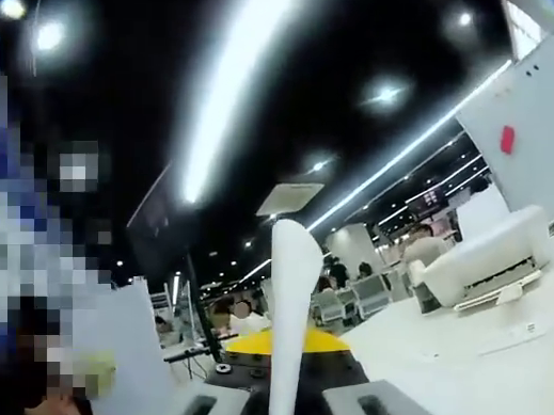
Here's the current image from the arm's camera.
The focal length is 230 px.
| viewer distance to the point at (370,353) | 0.45 m. |
| viewer distance to the point at (443,268) | 0.47 m. |
| viewer distance to the point at (395,100) | 2.65 m. |
| viewer distance to the point at (407,127) | 3.18 m. |
| viewer distance to the point at (100,184) | 2.27 m. |
| viewer distance to the point at (186,58) | 1.55 m. |
| depth at the point at (253,157) | 3.00 m. |
